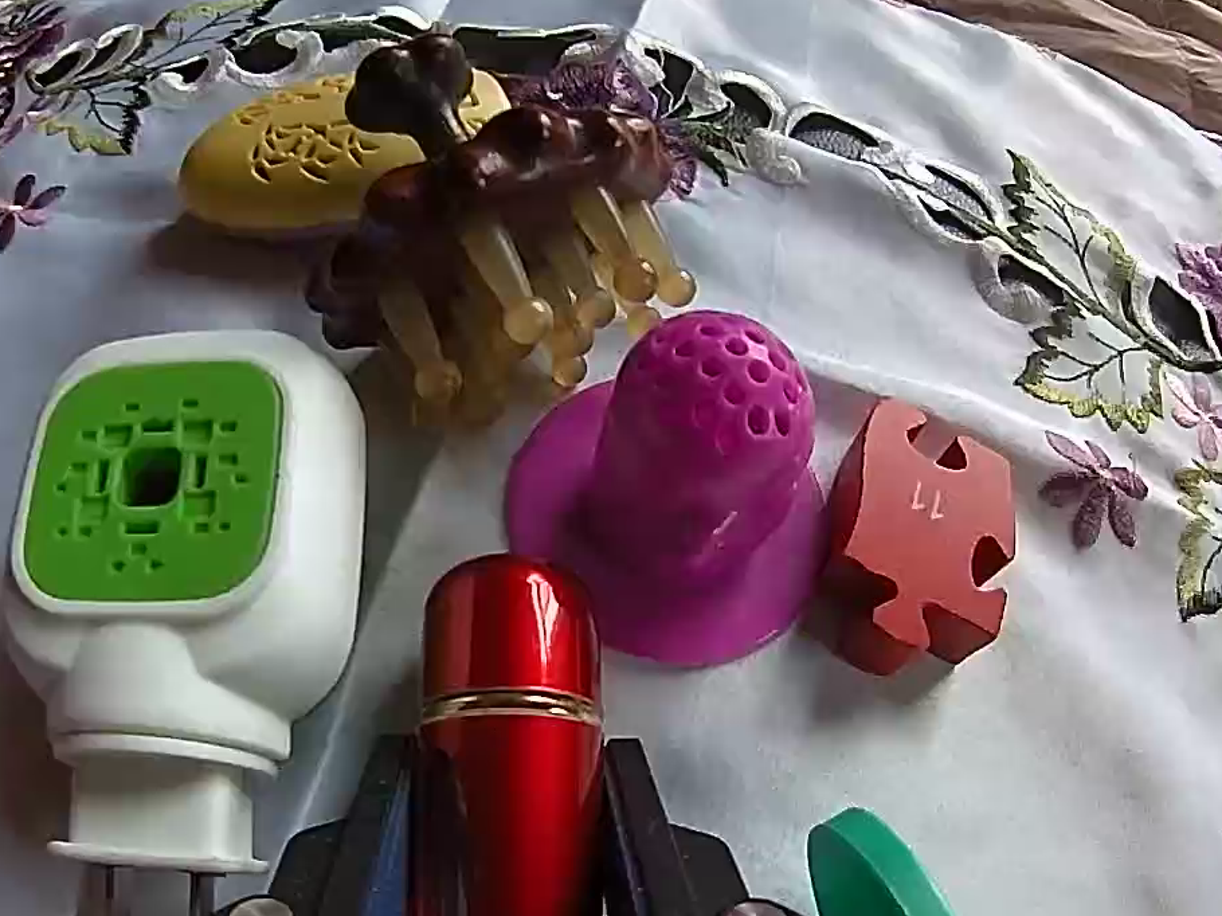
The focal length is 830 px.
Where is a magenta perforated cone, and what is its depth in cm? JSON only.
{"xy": [682, 494], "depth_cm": 11.4}
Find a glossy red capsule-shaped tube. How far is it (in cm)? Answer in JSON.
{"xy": [509, 793], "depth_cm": 10.3}
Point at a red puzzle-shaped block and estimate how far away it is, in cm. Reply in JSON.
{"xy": [919, 535], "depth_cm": 12.8}
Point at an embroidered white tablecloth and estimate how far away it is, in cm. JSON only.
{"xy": [1112, 709], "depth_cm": 12.6}
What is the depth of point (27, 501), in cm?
9.8
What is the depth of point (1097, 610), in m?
0.135
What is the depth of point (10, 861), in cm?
11.3
